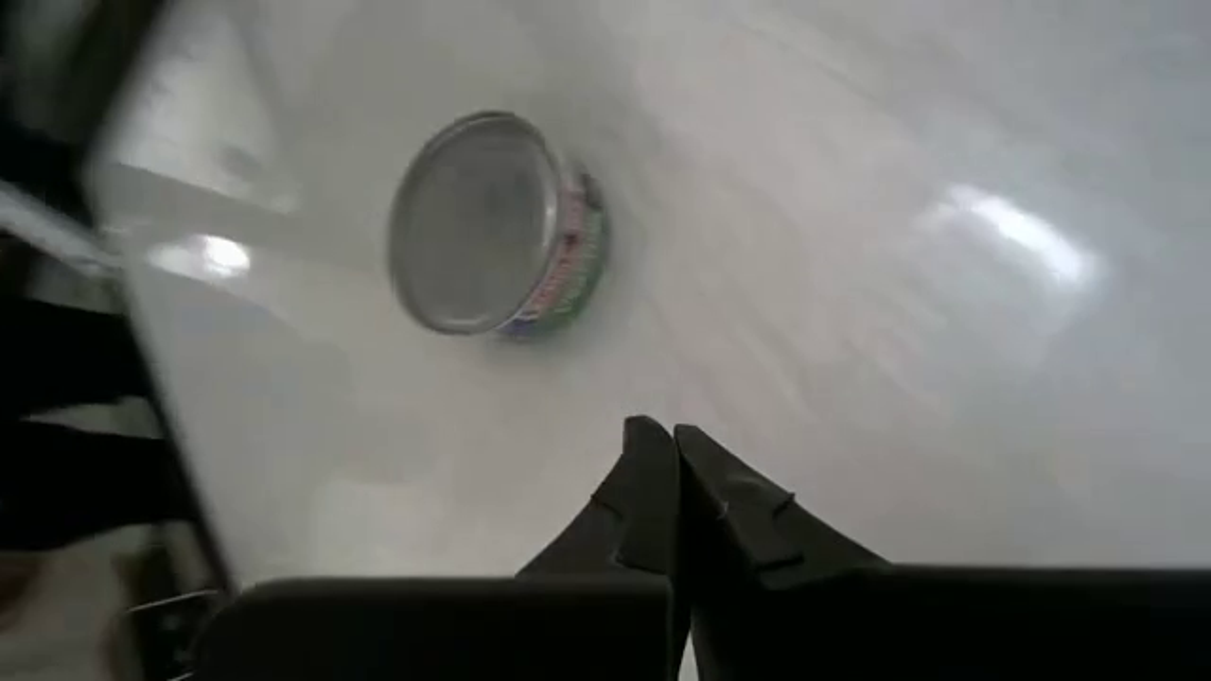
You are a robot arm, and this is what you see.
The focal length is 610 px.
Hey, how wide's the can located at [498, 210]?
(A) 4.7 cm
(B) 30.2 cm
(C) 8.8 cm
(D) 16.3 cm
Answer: (C)
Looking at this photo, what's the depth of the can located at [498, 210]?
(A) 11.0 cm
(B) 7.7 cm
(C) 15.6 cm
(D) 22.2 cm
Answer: (D)
